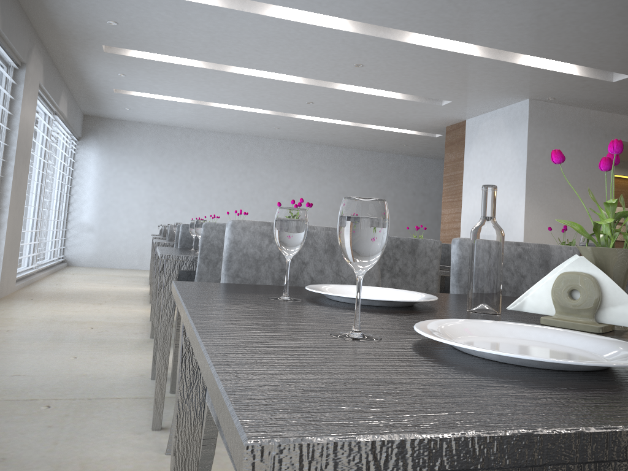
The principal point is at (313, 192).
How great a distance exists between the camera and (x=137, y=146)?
9.26 meters

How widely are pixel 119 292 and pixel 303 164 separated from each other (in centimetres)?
491

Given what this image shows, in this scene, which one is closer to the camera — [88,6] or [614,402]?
[614,402]

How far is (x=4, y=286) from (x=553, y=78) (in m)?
5.60

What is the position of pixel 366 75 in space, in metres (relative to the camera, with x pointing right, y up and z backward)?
(0.56, 1.25, -5.77)

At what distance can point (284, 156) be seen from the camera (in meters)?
10.0

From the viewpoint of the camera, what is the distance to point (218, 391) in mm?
339

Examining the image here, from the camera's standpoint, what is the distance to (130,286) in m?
6.49

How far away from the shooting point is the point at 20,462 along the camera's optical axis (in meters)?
1.62

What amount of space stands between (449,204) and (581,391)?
746 centimetres

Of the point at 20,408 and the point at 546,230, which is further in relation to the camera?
the point at 546,230

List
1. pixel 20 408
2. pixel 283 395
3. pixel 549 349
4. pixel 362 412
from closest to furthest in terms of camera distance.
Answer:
pixel 362 412
pixel 283 395
pixel 549 349
pixel 20 408

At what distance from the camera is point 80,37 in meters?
5.25

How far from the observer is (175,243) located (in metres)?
3.43

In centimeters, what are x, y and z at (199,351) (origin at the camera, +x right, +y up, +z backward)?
(-10, -14, -46)

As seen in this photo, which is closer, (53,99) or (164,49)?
(164,49)

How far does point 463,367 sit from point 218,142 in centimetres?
946

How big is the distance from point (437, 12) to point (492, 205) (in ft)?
11.8

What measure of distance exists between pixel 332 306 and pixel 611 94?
19.9 feet

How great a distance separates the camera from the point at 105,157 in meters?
9.10

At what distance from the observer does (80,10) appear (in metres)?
4.56

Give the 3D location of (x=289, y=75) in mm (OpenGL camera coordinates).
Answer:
(-278, 1343, -6218)

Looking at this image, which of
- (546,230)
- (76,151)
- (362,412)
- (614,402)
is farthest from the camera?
(76,151)
